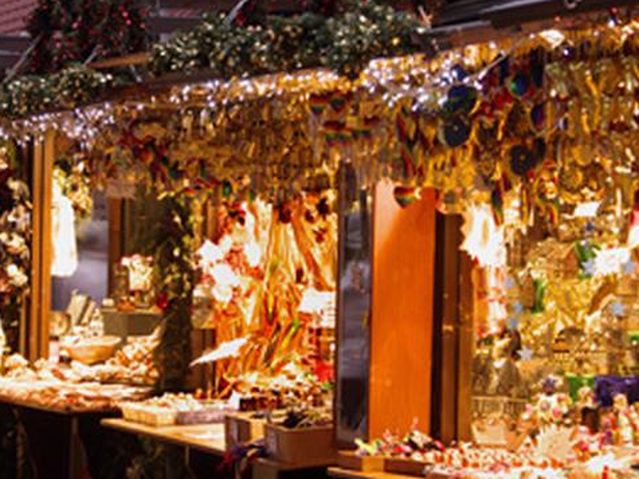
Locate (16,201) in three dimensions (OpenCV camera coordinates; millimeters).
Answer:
(-1861, -232, 12325)

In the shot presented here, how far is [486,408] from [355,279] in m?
0.73

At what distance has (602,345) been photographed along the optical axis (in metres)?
7.46

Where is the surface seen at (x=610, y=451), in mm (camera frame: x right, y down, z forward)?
(990, 724, 6934)

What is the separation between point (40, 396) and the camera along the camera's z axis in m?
10.8

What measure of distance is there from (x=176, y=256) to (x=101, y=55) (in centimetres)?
147

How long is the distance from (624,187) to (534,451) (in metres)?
1.25

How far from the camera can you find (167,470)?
9567 mm

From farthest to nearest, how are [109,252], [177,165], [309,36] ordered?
[109,252] > [177,165] > [309,36]

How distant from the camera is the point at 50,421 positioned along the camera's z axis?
1107 cm

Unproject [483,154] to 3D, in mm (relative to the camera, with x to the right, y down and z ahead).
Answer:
(581, -299, 7183)

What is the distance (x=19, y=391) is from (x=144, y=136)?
6.83ft

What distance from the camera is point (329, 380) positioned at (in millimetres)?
9253

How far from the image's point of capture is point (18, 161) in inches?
491

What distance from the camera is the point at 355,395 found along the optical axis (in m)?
7.98

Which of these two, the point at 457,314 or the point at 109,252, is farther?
the point at 109,252

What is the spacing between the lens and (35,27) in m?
10.3

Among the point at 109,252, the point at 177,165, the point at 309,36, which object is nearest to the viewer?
the point at 309,36

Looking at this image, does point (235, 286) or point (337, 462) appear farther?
point (235, 286)

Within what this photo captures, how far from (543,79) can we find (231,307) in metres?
3.81

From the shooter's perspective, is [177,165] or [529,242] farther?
[177,165]

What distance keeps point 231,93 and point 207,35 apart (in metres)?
0.50

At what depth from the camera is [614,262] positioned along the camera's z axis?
7473 millimetres
